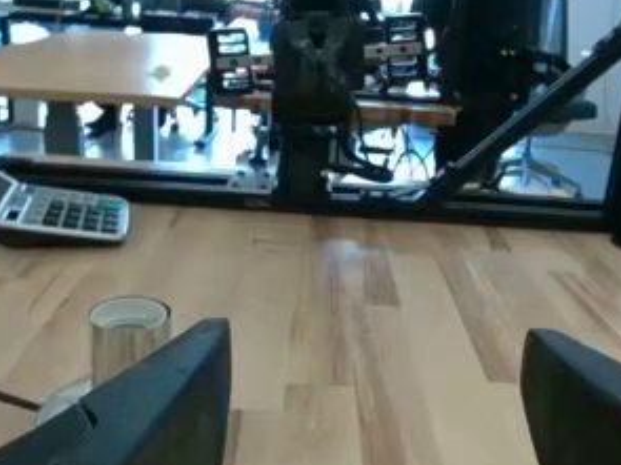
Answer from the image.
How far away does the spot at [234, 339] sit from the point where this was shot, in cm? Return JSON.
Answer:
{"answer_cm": 42.6}
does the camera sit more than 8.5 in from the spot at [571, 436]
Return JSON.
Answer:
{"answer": false}
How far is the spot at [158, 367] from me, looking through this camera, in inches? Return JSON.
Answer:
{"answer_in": 3.4}
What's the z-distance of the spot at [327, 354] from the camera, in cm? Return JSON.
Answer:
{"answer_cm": 41.7}
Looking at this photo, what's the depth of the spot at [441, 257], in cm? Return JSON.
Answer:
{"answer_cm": 56.7}
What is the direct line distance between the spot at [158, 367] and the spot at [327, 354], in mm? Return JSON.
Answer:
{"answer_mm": 337}
